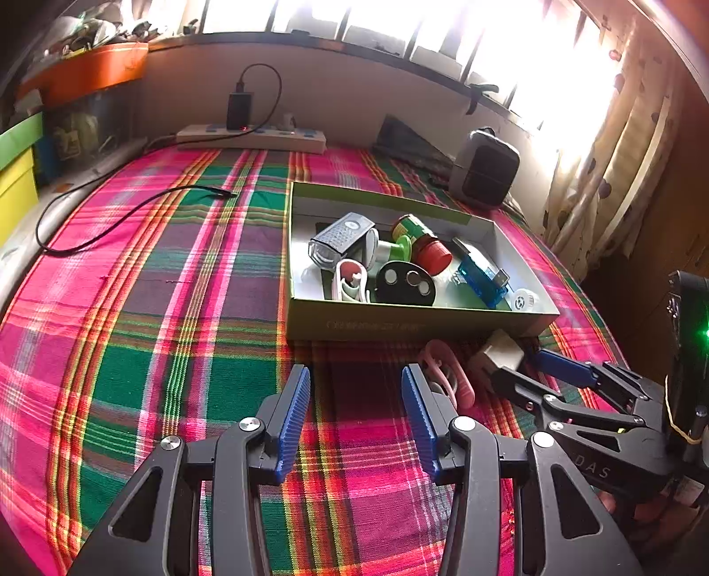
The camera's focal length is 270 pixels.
**Question:** What is the distance between the surface at [396, 171] and the white power strip at pixel [252, 137], measured point to point in millimetres?
**Answer:** roughly 254 millimeters

**Question:** How far does the camera sit from the plaid bedcover at pixel [146, 310] in millimetres?
**Answer:** roughly 140 millimeters

**Question:** Please tell me the depth of the white power strip at pixel [252, 137] as seen from the camera. [millimetres]
**Answer:** roughly 355 millimeters

**Question:** How far does the surface at [331, 281] lie from the point of view of this shot in millimetres?
**Answer:** roughly 198 millimeters

**Question:** Next: the surface at [163, 197] or the surface at [585, 251], which is closer to the camera?
**Answer:** the surface at [163, 197]

